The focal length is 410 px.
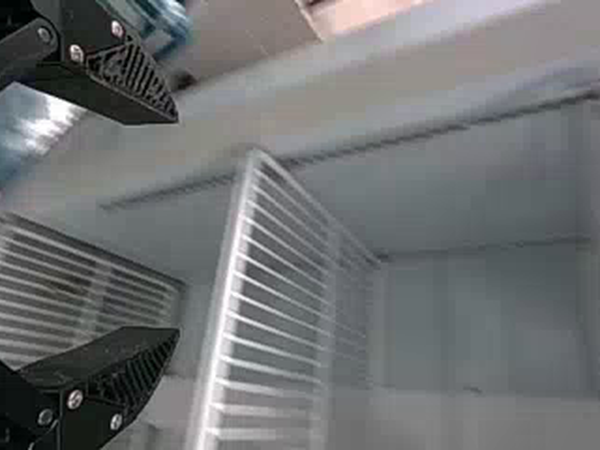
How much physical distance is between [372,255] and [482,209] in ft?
0.641

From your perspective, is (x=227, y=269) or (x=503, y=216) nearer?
(x=227, y=269)

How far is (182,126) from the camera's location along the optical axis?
0.398 meters

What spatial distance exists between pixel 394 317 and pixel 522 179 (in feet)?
0.969

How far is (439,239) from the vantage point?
544 mm

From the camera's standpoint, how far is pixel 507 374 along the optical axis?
0.512 metres

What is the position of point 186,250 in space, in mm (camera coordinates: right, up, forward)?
(-187, -42, 684)

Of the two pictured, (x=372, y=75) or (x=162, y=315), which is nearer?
(x=372, y=75)

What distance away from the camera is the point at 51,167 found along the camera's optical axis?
552 mm

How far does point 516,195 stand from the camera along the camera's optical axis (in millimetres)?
427

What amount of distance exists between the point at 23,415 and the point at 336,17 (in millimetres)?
1408

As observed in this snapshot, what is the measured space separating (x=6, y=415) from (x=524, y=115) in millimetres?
352

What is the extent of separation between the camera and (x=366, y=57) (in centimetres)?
28.8

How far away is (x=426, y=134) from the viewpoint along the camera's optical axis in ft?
1.141

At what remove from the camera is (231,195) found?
491mm

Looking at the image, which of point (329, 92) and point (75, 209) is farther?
point (75, 209)

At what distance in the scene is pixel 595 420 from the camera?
434 millimetres

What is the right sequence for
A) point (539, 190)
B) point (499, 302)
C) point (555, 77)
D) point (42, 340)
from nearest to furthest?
1. point (555, 77)
2. point (539, 190)
3. point (499, 302)
4. point (42, 340)

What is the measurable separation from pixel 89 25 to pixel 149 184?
1.202 feet

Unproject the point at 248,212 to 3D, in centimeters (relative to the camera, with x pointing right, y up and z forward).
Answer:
(-4.4, 1.1, 35.6)

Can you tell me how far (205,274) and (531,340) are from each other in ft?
1.860

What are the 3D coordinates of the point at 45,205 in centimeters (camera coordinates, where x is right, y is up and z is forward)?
(-34.2, 2.7, 56.2)

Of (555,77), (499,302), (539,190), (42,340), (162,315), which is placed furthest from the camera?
(162,315)
